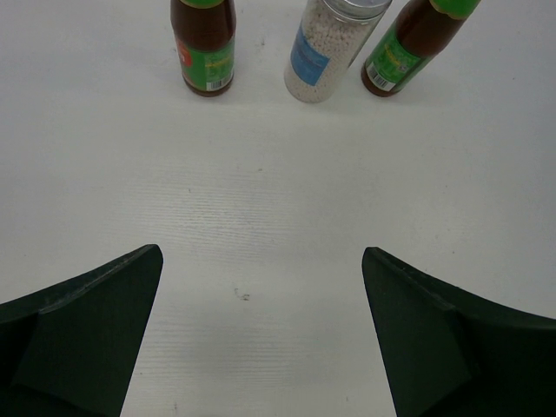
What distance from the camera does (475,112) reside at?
39.8 centimetres

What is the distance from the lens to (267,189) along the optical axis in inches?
13.70

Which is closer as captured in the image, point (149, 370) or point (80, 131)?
point (149, 370)

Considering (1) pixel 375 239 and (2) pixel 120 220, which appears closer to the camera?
(2) pixel 120 220

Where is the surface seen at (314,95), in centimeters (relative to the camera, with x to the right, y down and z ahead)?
(4.2, -12.3, 35.2)

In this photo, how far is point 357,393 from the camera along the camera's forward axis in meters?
0.332

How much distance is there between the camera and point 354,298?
34.5cm

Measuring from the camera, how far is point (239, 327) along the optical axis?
1.067 ft

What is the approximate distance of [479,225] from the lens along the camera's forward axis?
14.86 inches

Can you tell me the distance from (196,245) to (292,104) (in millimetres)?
180

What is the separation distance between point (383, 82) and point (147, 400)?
387 mm

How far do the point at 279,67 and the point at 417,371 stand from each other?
34.5cm

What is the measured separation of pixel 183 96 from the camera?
0.349m

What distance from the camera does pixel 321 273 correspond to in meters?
0.344

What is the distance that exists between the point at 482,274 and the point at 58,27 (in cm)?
51.7

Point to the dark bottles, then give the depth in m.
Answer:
(206, 48), 0.268 m

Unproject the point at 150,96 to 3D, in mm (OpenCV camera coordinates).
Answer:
(-125, -120, 344)
